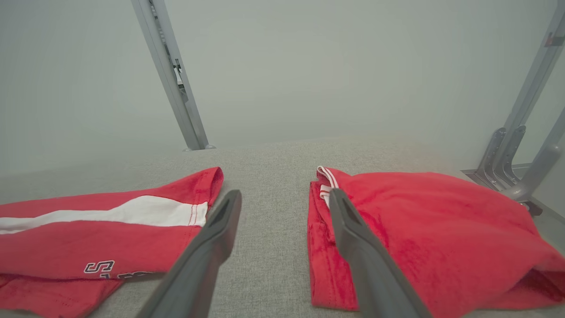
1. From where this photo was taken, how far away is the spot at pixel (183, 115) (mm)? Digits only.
571
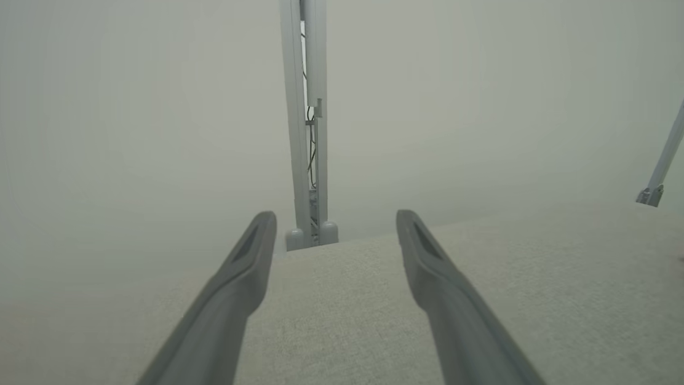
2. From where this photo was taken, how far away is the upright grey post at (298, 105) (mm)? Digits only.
526
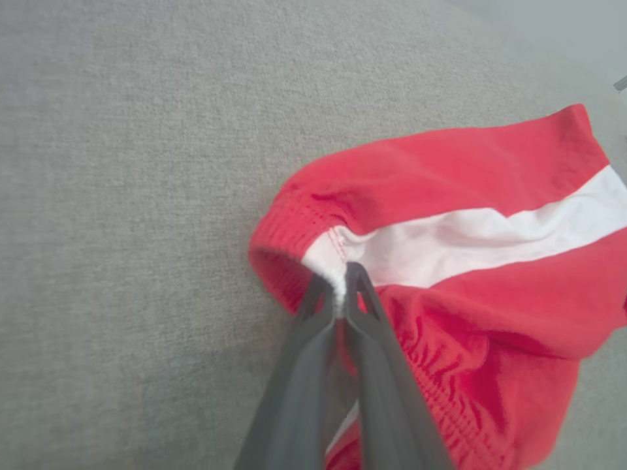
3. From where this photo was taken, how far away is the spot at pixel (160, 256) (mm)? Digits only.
113
